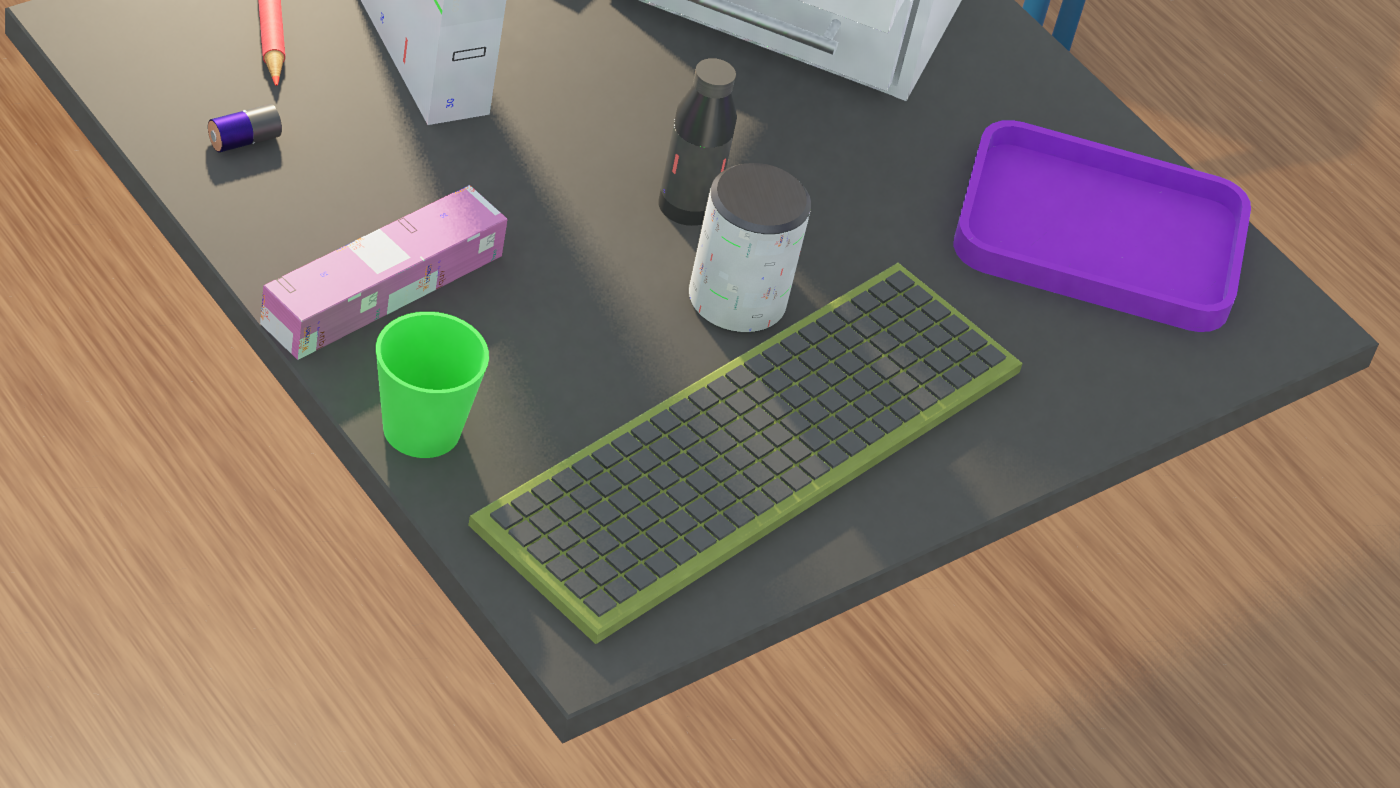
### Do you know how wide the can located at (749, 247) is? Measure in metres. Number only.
0.07

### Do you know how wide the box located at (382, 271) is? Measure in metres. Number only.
0.06

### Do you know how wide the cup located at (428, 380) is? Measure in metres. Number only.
0.07

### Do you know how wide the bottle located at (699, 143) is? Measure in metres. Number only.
0.05

